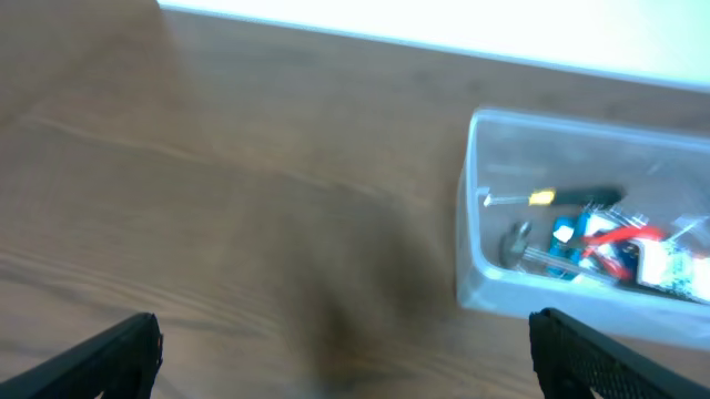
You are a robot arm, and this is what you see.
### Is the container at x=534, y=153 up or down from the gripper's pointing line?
down

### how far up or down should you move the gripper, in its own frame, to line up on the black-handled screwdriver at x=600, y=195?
down: 9.8 cm

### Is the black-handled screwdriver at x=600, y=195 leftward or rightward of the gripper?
right

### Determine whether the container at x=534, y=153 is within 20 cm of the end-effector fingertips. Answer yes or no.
no

